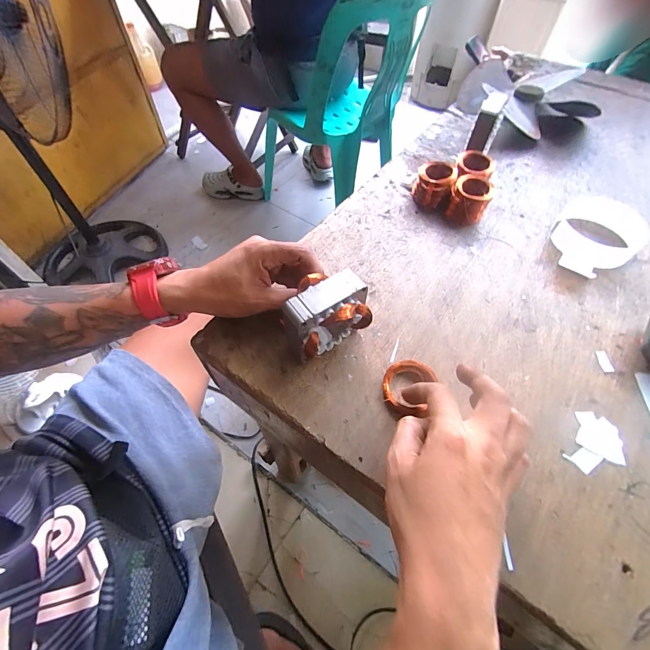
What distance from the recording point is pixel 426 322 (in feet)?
1.201

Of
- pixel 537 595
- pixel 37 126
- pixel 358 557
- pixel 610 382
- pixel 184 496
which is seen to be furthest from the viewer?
pixel 37 126

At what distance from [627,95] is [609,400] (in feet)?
2.433

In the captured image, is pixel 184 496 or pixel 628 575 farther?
pixel 184 496

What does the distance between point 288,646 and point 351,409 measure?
480 mm

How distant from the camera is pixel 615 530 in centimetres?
26.2

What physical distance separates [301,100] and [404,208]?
85.2 cm

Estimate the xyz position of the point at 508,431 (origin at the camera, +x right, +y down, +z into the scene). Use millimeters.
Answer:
(130, 76, 237)

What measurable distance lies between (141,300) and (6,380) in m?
0.557

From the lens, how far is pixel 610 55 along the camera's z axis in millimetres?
942

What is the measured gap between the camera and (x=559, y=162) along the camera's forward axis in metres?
0.545

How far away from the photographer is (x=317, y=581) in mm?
636

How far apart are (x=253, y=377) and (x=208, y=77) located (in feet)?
4.188

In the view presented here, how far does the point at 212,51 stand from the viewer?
1101 millimetres

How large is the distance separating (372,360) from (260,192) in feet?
4.455

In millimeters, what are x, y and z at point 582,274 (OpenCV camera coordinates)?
(313, -61, 407)

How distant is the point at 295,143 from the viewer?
172.6cm

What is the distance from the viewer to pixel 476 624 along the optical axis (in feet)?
0.587

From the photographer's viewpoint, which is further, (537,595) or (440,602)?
(537,595)

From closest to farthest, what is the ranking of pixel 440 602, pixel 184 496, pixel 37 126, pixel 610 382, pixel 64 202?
pixel 440 602, pixel 610 382, pixel 184 496, pixel 37 126, pixel 64 202

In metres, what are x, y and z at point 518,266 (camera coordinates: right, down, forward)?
(0.237, -0.072, 0.412)

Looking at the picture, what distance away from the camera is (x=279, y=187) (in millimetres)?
1598

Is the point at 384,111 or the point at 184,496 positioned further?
the point at 384,111
